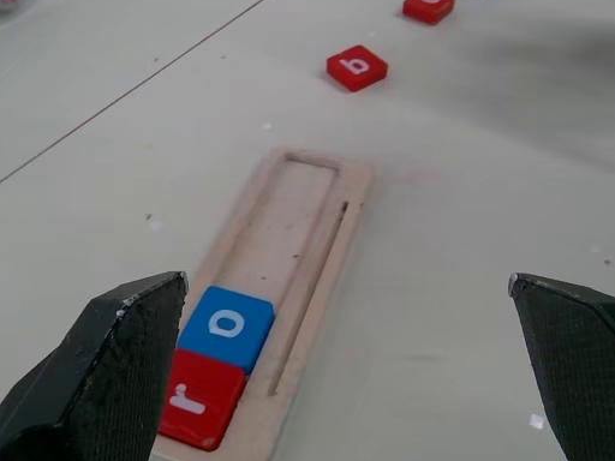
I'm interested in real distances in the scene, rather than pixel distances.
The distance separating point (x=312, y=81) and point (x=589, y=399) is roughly 25.1 cm.
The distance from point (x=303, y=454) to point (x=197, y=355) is 5.1 cm.
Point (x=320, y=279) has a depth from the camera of 19.6 cm.
